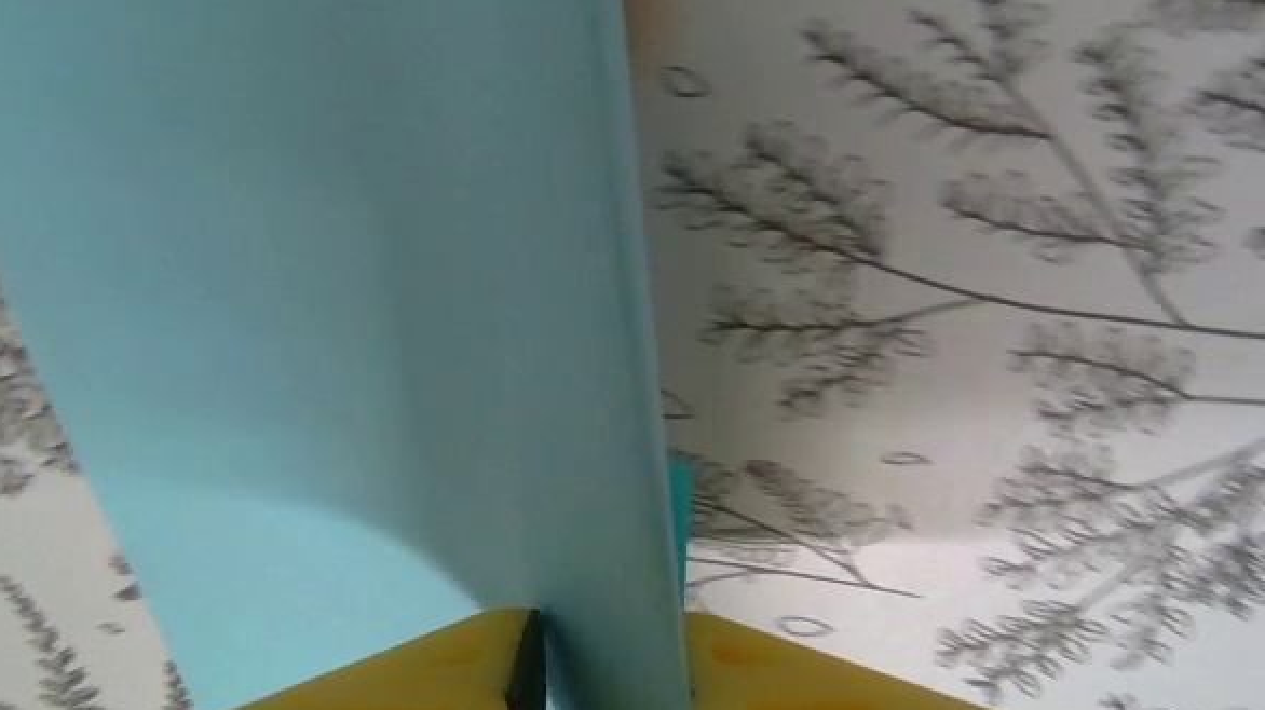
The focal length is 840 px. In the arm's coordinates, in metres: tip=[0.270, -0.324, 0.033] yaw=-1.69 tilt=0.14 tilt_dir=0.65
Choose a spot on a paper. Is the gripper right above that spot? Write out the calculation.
Paper: pixel (316, 210)
Going straight down, the gripper lands at: (597, 647)
Offset right in the picture ≈ -0.034 m
Offset up in the picture ≈ 0.045 m
Picture right, in the arm's axes = (cos(yaw), sin(yaw)) = (cos(-1.69), sin(-1.69)) = (-0.119, -0.993)
Picture up, in the arm's axes = (-sin(yaw), cos(yaw)) = (0.993, -0.119)
Move = offset right × picture right + offset up × picture up = -0.034 × (-0.119, -0.993) + 0.045 × (0.993, -0.119) = (0.049, 0.028) m
Target = tip + move = (0.270, -0.324) + (0.049, 0.028) = (0.319, -0.296) m
Length of the move = √(0.049² + 0.028²) = 0.056 m
Lined up (within 0.02 m)? 0.056 ≥ 0.02, so no
